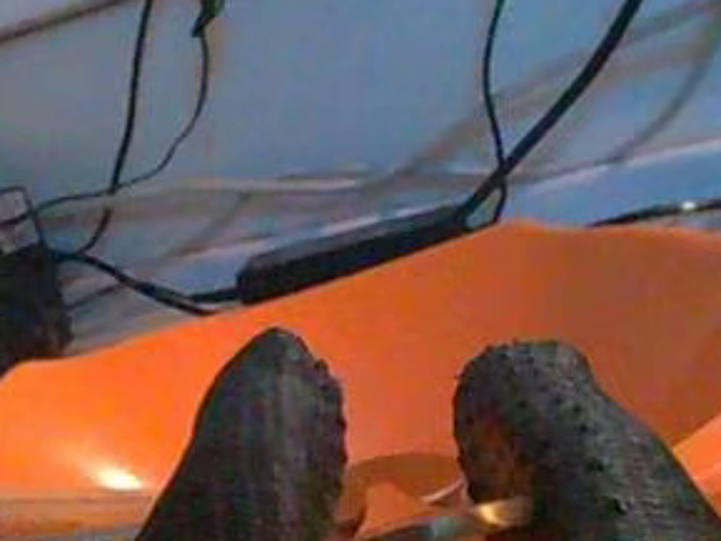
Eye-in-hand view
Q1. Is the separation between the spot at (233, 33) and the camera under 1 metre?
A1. Yes.

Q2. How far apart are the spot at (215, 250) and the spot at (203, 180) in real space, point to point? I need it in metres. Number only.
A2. 0.048

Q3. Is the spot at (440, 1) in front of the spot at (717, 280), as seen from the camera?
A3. No.

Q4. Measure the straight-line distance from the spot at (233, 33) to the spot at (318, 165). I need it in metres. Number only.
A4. 0.090

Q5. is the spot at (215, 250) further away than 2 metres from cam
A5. No.

